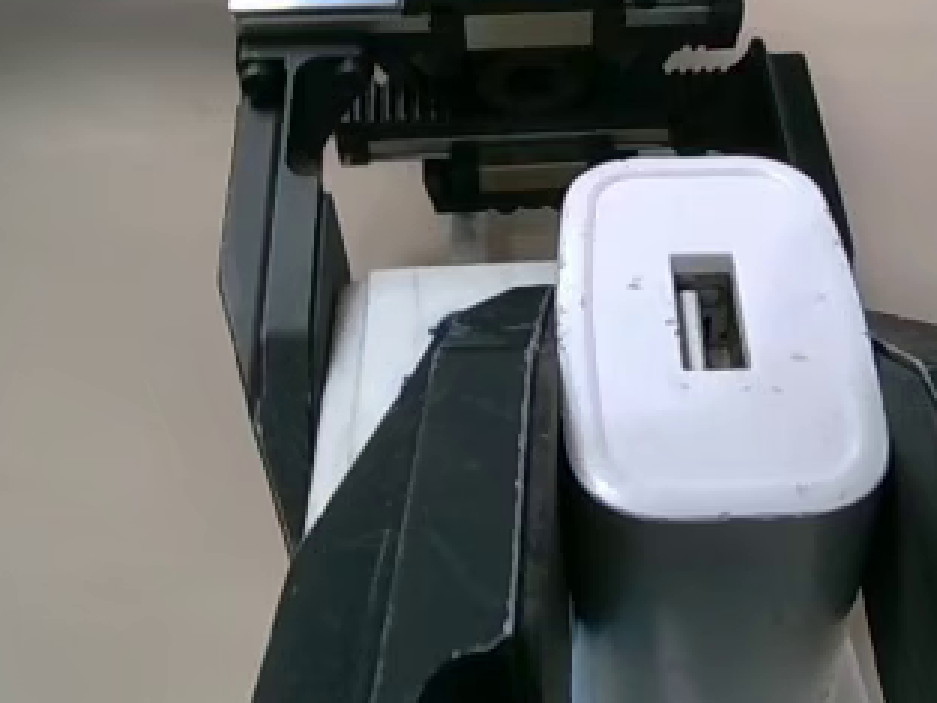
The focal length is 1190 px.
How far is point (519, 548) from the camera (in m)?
0.062
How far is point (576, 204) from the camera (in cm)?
9.7
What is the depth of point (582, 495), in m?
0.075
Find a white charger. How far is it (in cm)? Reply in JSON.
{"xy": [716, 351], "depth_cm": 8.7}
